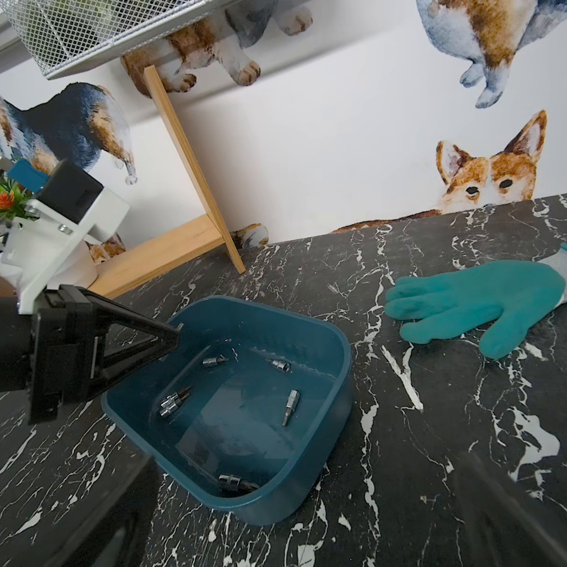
How far off is the glove at (512, 292) from whoever took this picture? Answer in centimetres.
=> 32.7cm
How far ahead along the tool axis is the teal storage box at (225, 433) from the TCP? Answer in centimetres.
=> 16.0cm
Left or right: where is the glove at (512, 292) relative to the jaws?
=> right
So is the teal storage box at (225, 433) left of the fingers, or right of them?
=> left
